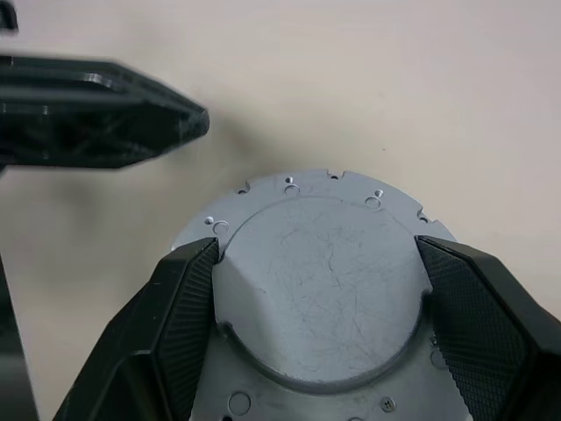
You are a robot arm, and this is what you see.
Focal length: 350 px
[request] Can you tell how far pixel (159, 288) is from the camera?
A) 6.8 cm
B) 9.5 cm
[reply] A) 6.8 cm
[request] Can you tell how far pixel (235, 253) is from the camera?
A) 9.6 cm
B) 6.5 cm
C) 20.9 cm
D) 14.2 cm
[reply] A) 9.6 cm
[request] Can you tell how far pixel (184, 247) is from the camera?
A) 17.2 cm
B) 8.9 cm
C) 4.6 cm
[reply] B) 8.9 cm
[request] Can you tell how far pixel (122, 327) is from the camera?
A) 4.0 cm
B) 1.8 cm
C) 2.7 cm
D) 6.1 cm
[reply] D) 6.1 cm
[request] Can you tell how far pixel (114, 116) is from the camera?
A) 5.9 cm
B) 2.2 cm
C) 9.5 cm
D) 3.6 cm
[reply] C) 9.5 cm
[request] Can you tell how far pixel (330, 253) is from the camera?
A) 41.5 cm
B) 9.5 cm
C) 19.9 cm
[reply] B) 9.5 cm
